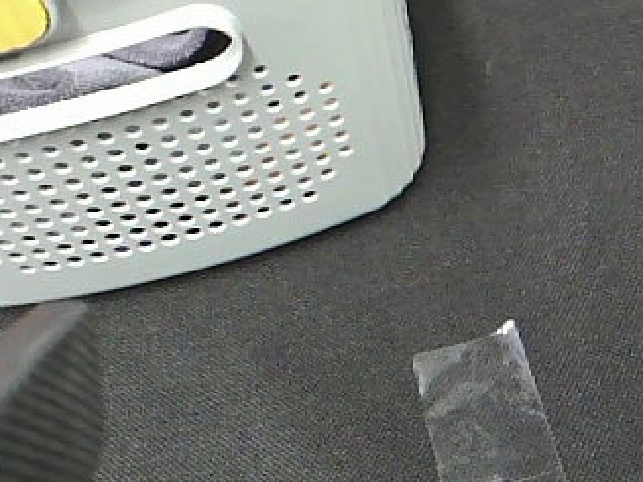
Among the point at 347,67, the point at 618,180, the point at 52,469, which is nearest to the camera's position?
the point at 52,469

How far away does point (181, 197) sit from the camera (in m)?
0.397

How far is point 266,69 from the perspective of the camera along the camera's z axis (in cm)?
34.6

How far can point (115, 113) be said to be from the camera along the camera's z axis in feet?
1.118

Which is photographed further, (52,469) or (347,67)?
(347,67)

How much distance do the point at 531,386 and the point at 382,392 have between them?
5.9 centimetres

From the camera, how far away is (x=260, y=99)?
0.359m

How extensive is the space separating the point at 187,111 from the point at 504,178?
0.523 feet

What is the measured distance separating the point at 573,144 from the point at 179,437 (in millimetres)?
214

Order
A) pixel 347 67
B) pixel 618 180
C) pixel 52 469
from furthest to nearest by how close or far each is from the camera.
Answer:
pixel 618 180 > pixel 347 67 > pixel 52 469

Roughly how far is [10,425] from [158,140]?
0.273 metres

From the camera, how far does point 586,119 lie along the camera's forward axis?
448 mm

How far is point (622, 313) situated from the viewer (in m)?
0.394

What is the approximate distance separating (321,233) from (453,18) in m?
0.144

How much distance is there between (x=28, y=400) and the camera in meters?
0.101

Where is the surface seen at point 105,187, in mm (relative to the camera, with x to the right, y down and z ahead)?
(-84, -21, 383)

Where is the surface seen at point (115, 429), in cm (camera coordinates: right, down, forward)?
(-8.4, 7.6, 41.7)

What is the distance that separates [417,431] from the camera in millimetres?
387

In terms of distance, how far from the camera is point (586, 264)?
408mm

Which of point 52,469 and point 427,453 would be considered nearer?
point 52,469

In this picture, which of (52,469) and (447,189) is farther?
(447,189)

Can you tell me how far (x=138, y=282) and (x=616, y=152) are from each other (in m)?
0.223

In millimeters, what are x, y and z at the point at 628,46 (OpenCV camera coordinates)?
(152, -96, 466)
